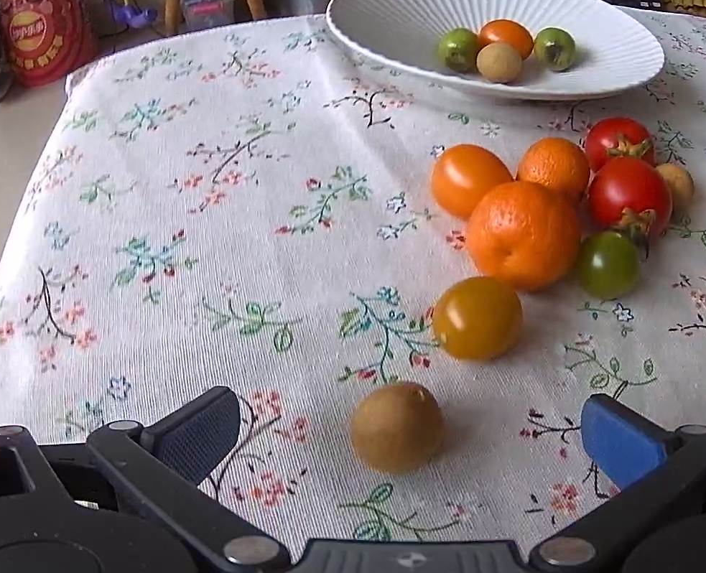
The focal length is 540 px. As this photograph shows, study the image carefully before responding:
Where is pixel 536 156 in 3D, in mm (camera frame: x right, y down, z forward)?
(75, -54, 208)

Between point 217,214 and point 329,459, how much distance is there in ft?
0.412

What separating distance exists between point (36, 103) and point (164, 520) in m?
1.252

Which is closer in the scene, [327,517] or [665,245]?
[327,517]

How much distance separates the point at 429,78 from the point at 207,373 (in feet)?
0.518

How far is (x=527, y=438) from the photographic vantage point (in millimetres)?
159

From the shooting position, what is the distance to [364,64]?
0.307 meters

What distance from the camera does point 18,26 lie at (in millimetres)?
943

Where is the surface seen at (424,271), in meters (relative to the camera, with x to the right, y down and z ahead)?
(0.028, -0.006, 0.208)

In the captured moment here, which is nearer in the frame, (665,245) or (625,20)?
(665,245)

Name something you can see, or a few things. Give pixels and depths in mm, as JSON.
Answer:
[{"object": "flowery tablecloth", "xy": [176, 225], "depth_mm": 231}, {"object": "white ribbed plate", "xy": [614, 27], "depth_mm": 301}, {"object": "green tomato", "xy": [607, 262], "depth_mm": 181}, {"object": "small brown fruit", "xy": [398, 427], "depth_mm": 143}]

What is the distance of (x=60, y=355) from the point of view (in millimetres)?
185

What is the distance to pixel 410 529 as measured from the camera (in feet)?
0.467

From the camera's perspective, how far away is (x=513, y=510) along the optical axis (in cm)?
14.4

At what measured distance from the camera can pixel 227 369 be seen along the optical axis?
180 millimetres

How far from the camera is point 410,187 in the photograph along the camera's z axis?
0.242 m

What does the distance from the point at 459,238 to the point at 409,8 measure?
206 mm

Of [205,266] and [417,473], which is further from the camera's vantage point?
[205,266]
